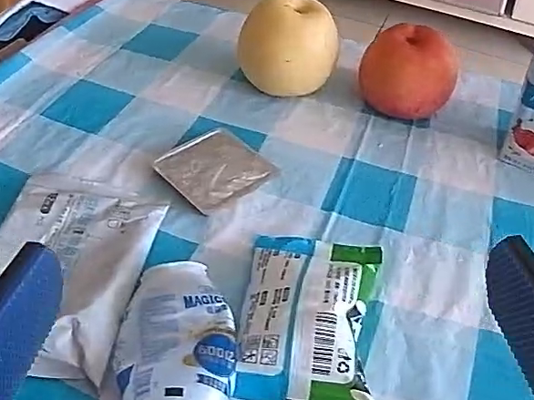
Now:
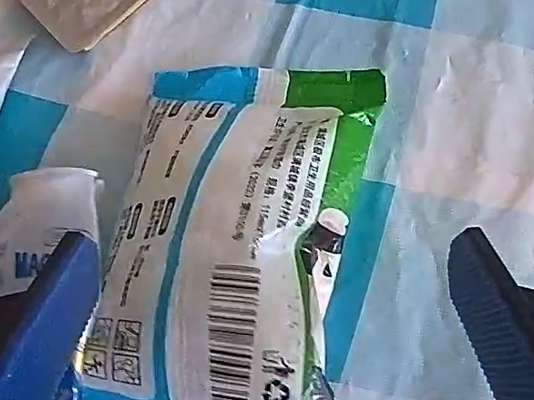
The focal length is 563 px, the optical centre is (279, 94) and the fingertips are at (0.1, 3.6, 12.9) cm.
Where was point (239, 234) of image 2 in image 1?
[326, 300]
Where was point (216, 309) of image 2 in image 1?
[318, 329]
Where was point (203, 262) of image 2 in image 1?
[311, 311]
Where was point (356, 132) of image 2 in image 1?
[370, 273]
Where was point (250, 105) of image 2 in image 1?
[314, 256]
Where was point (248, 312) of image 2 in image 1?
[332, 331]
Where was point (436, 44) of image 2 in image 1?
[406, 240]
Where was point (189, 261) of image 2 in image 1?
[304, 310]
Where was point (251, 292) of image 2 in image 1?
[333, 324]
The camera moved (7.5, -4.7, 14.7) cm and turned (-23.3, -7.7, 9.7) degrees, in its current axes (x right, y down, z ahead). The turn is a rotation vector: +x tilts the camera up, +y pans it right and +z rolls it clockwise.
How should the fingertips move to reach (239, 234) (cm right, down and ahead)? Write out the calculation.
Same point in image 1: (326, 300)
Lens distortion: too large to triangulate
Estimated depth ~ 12.1 cm
Right of the camera = (x - centre x) * depth / focal length = (239 - 279) * 12.1 / 563 = -0.9 cm
Down from the camera = (y - centre y) * depth / focal length = (234 - 94) * 12.1 / 563 = 3.0 cm
From the fingertips = (right, down, depth) - fingertips = (-0.9, 3.0, 12.1) - (0.1, 3.6, 12.9) = (-1.0, -0.6, -0.8) cm
If I closed now, would that point be between the fingertips? yes
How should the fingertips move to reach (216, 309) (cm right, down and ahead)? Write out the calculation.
Same point in image 1: (318, 329)
Lens distortion: too large to triangulate
Estimated depth ~ 11.2 cm
Right of the camera ~ -1.3 cm
Down from the camera ~ 4.5 cm
From the fingertips = (right, down, depth) - fingertips = (-1.3, 4.5, 11.2) - (0.1, 3.6, 12.9) = (-1.4, 0.9, -1.7) cm
If I closed now, would that point be between the fingertips? yes
